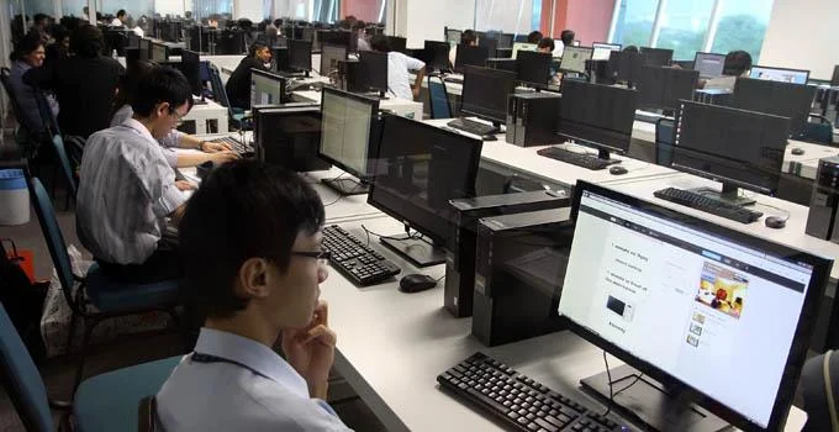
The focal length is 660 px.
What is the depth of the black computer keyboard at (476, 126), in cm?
461.7
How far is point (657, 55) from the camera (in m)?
7.766
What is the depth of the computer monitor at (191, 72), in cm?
536.7
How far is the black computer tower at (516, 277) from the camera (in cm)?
159.7
